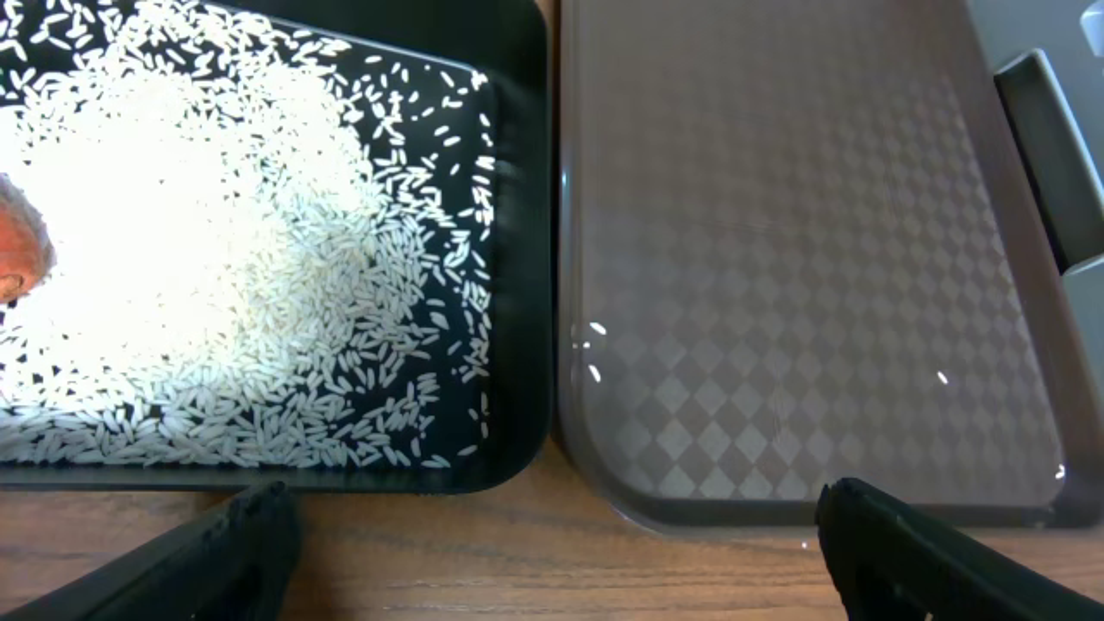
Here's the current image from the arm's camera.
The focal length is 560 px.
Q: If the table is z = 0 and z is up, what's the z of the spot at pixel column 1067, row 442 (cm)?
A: Measured up from the table, the spot at pixel column 1067, row 442 is at 0.0 centimetres.
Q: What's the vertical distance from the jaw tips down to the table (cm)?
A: The fingertips are 9.8 centimetres off the table.
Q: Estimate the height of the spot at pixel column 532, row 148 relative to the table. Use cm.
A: Relative to the table, the height of the spot at pixel column 532, row 148 is 1.8 centimetres.
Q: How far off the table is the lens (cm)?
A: The camera is 19.3 centimetres above the table.
